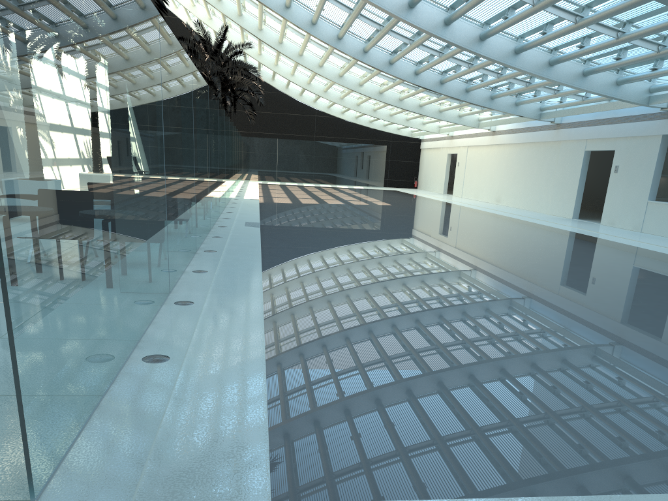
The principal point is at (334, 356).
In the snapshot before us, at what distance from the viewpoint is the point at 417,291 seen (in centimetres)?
713

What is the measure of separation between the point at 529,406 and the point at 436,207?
19.8 m

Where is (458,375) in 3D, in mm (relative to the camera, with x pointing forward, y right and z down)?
(4301, 945, 144)

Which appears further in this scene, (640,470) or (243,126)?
(243,126)

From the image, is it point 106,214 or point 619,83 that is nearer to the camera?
point 106,214

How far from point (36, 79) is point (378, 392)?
8.46ft

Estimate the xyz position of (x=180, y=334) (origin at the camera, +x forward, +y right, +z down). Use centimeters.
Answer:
(475, -128, -18)

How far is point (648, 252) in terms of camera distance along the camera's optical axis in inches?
486

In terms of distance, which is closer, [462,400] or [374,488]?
[374,488]

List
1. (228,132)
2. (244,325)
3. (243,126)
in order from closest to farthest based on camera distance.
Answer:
1. (244,325)
2. (228,132)
3. (243,126)

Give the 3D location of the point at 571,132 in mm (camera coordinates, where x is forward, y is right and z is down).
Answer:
(19990, 8334, -7881)

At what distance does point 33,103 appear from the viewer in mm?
2337

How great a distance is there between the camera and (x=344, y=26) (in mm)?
17433

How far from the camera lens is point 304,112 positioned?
36839 mm

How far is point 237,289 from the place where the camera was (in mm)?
6619

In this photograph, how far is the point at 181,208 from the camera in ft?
22.7

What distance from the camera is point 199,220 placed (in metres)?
9.12

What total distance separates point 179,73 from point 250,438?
528 cm

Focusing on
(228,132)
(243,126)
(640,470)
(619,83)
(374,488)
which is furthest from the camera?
(243,126)

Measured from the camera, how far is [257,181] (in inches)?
1427

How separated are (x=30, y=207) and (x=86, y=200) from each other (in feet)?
2.64

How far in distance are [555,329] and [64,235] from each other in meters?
4.66

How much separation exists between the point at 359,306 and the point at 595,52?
33.9 feet
